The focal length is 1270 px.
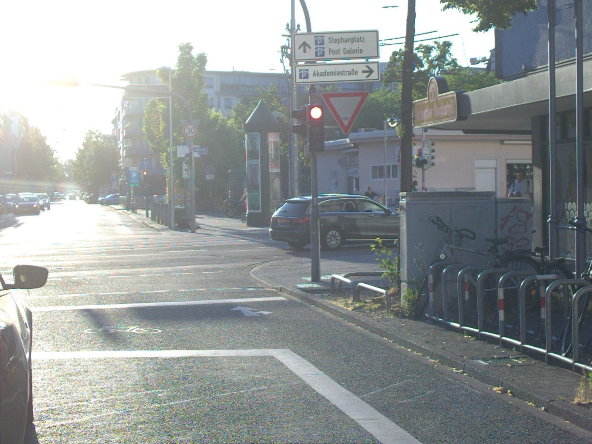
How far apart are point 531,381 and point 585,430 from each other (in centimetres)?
162

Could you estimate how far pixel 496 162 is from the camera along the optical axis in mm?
58490

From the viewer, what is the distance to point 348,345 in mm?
13385

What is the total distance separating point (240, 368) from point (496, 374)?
2.33 metres

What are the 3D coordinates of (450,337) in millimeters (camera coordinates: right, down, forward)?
(1611, 1201, 13273)

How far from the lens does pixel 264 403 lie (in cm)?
957

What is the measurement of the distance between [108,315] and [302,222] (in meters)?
16.1

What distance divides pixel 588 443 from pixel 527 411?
118 cm

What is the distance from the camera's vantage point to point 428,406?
31.2 feet

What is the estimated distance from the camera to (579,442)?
26.6 ft

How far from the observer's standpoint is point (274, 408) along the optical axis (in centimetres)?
936

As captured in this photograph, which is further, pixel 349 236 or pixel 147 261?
pixel 349 236

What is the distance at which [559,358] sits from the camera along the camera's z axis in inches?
427

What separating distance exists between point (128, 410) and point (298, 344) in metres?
4.38

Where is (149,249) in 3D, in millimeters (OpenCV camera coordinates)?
(-3909, 734, 33771)

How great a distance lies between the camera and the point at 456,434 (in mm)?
8377

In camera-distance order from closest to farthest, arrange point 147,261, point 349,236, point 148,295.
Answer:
point 148,295 → point 147,261 → point 349,236

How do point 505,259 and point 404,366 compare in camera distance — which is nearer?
point 404,366

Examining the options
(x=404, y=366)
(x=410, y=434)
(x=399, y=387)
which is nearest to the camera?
(x=410, y=434)

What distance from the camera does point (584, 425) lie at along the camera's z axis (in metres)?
8.67

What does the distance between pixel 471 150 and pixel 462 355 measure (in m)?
46.2

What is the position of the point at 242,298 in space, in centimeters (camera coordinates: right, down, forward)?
(-81, 116, 1927)

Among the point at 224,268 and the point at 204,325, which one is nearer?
the point at 204,325
